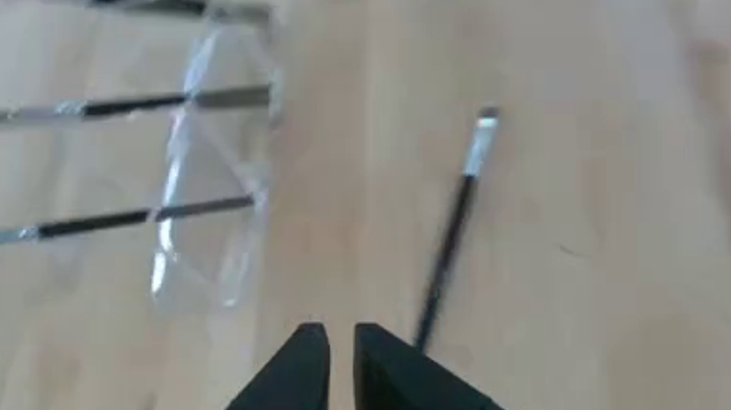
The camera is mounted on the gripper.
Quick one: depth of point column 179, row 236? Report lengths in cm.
approx. 30cm
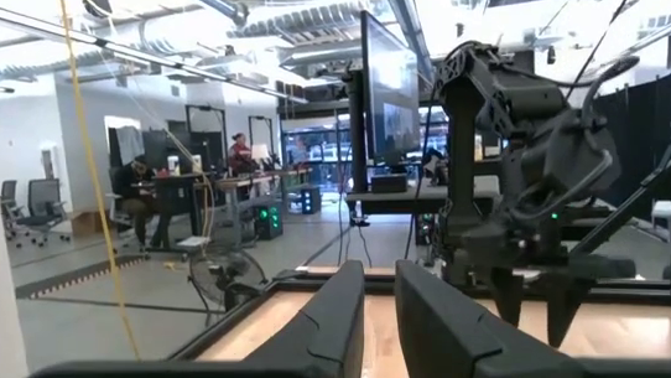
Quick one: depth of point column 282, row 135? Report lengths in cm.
approx. 499cm
